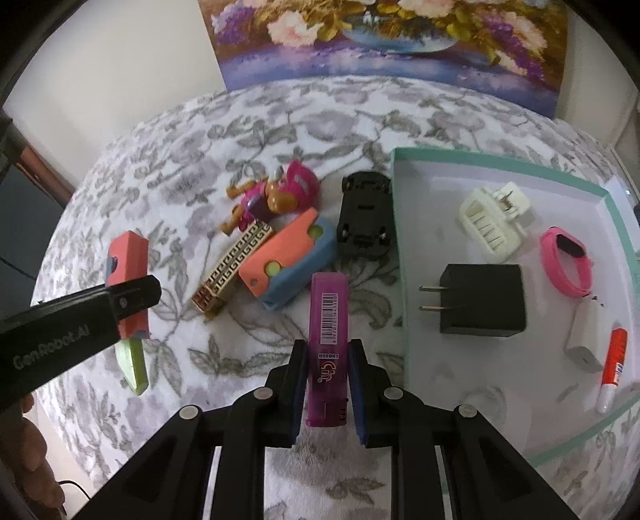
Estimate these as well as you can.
the surface at (298,99) farther than the surface at (239,257) by:
4 inches
the purple lighter at (328,343) vs the teal tray at (400,239) farther:
the teal tray
measured depth of the floral bedspread at (279,119):
10 inches
